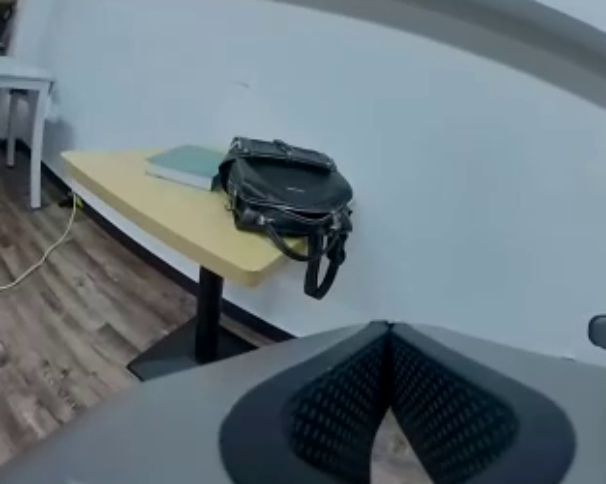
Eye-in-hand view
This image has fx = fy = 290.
<question>Which sits further from the lens, the bag at (281,190) or the spot at pixel (244,318)?</question>
<answer>spot at pixel (244,318)</answer>
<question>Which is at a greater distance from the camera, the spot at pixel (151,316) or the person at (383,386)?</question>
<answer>Not in frame.</answer>
